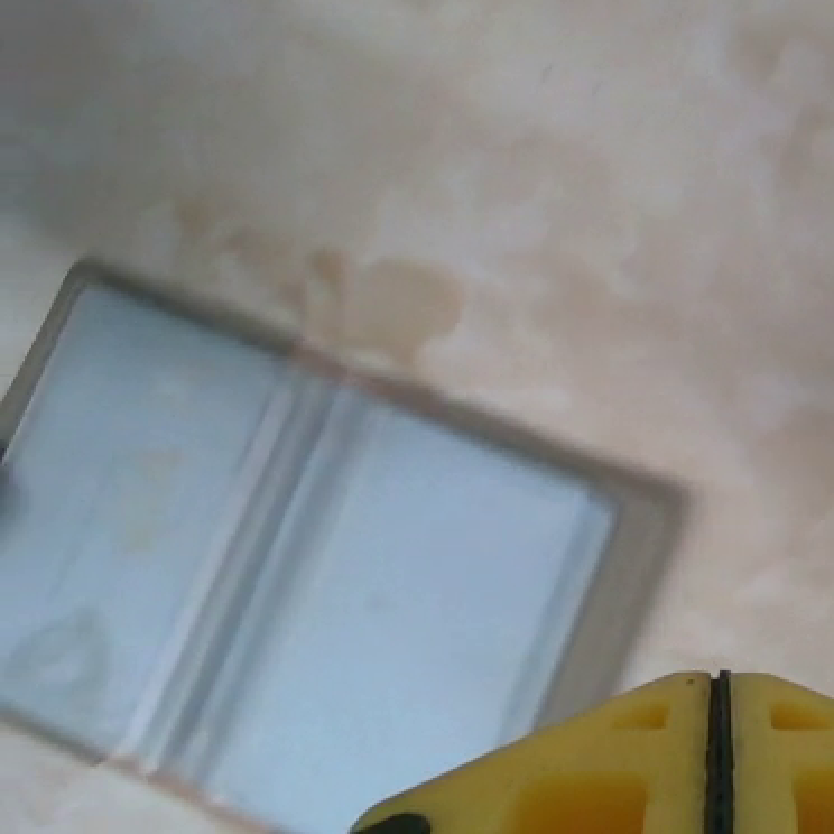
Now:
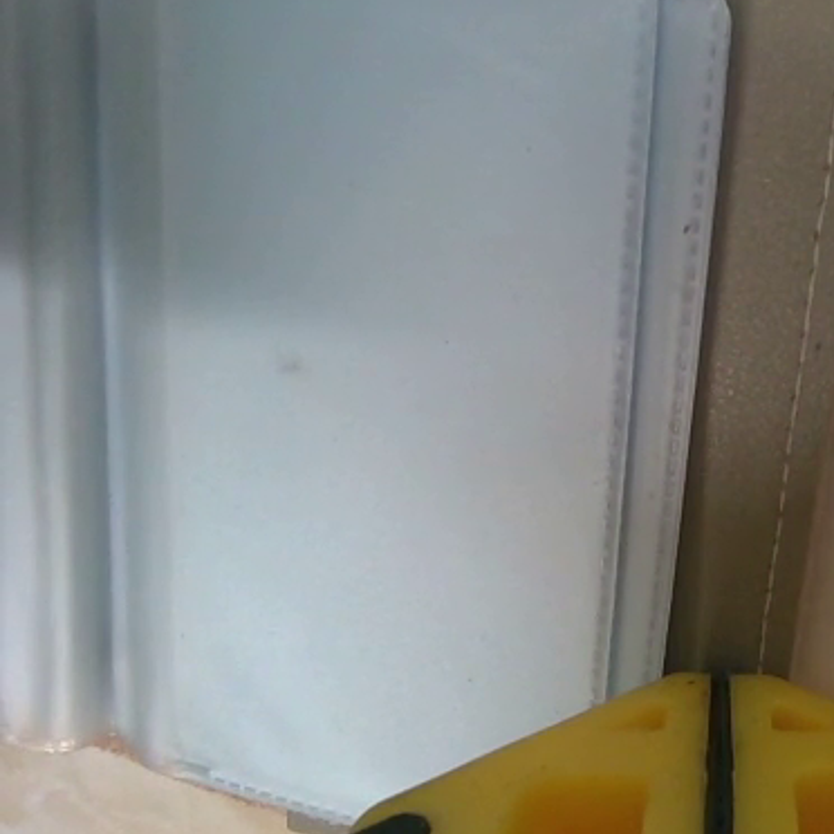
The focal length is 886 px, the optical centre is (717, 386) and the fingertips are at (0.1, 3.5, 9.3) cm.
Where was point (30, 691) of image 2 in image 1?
[141, 736]
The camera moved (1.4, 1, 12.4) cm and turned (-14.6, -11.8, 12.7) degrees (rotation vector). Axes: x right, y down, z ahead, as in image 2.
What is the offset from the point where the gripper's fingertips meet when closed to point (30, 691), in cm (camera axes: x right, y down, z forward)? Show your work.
Match in image 1: (141, 736)
Lens distortion: small
Corrected for the turn = (141, 736) rotated by (14.6, 11.8, -12.7) degrees = (453, 555)
Shift in x = 453 - 30 = 423 px
Pixels from centre = 453 - 717 = -264 px
Depth = (focal length * move right - pixels from centre * move ahead) / shift = (886 * 1.4 - (-264) * 12.4) / 423 = (1240.4 - (-3273.6)) / 423 = 4514 / 423 = 10.7 cm
Right of the camera = (x - centre x) * depth / focal length = (30 - 717) * 10.7 / 886 = -8.3 cm
Down from the camera = (y - centre y) * depth / focal length = (691 - 386) * 10.7 / 886 = 3.7 cm
From the fingertips = (right, down, depth) - fingertips = (-8.3, 3.7, 10.7) - (0.1, 3.5, 9.3) = (-8.4, 0.2, 1.4) cm
Between the fingers? no
